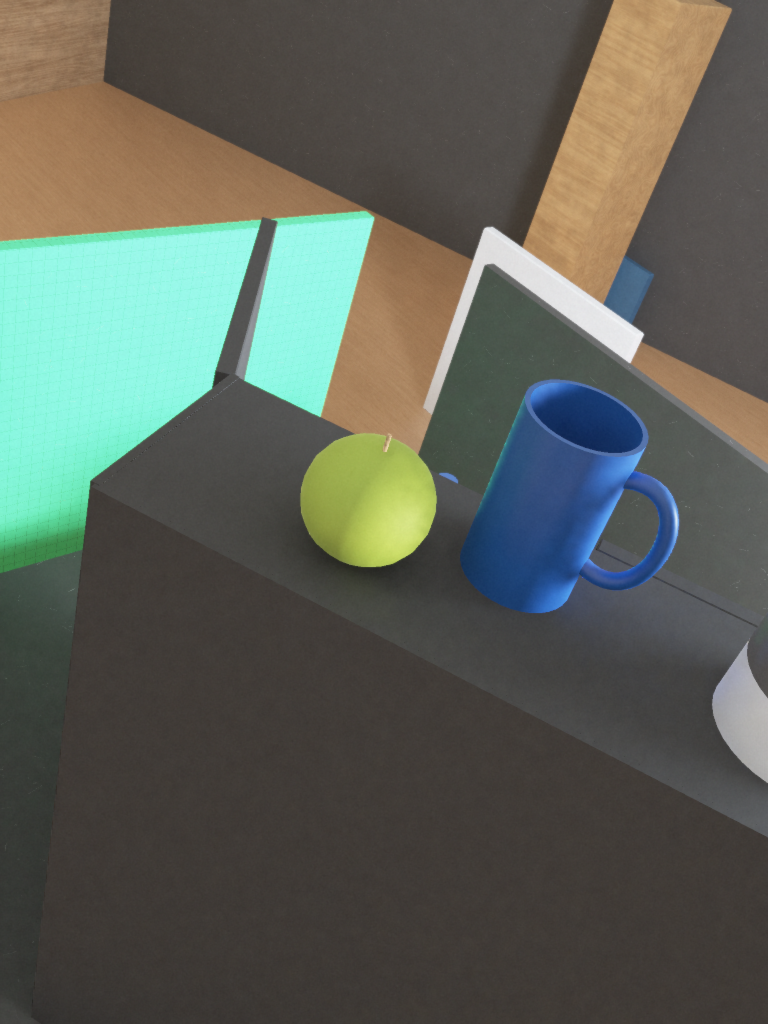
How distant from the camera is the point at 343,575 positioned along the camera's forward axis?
559 mm

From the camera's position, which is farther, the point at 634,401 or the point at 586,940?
the point at 634,401

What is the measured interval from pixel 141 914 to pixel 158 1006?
114mm

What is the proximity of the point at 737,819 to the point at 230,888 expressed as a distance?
35.6cm

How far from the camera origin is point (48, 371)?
1.347 meters

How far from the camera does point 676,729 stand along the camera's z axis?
535mm

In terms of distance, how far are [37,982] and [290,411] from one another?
572 millimetres

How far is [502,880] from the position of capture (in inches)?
23.09

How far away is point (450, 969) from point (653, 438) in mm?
940

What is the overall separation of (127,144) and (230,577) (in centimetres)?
464.7

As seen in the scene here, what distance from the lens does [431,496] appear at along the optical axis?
54.5 centimetres

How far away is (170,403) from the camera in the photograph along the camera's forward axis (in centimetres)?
152.4

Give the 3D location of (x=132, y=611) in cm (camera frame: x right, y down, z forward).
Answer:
(-14.5, 5.7, 59.9)

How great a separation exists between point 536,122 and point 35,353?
3501 millimetres

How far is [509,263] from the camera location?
319.5 cm

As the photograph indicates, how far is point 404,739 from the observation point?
0.561m

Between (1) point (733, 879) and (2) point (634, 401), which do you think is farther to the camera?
(2) point (634, 401)

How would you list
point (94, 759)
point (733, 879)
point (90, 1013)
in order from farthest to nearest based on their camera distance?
point (90, 1013), point (94, 759), point (733, 879)

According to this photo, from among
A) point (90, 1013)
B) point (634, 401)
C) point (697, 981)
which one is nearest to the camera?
point (697, 981)

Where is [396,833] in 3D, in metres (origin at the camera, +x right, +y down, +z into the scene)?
(0.007, 0.186, 0.603)

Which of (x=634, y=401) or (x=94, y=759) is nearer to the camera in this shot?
(x=94, y=759)

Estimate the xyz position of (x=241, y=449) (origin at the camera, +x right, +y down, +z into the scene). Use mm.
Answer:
(-85, -37, 622)

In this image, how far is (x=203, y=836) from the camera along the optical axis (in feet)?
2.242
